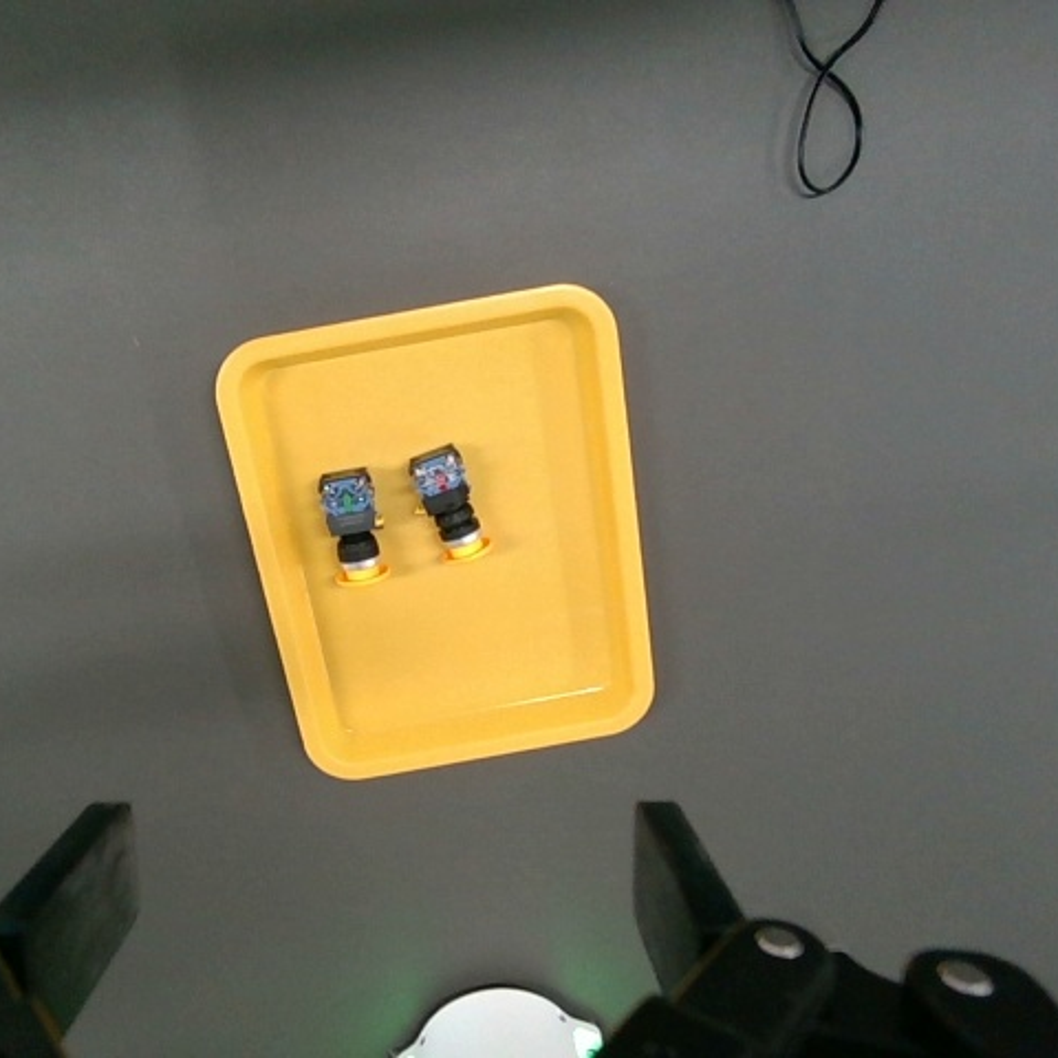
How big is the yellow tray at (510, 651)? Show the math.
True size: about 33.1 cm
Opposite edges: (408, 314), (486, 754)
Apparent size = sqrt((486 - 408)^2 + (754 - 314)^2) = 447 px
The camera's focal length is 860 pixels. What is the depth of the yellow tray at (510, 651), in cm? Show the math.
Depth = focal length * true size / apparent size = 860 * 33.1 / 447 = 63.7 cm
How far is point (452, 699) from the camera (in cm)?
66.1
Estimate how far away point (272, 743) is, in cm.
66.9
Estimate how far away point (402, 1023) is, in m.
0.760
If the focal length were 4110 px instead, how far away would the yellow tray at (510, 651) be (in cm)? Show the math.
Depth = focal length * true size / apparent size = 4110 * 33.1 / 447 = 304.3 cm
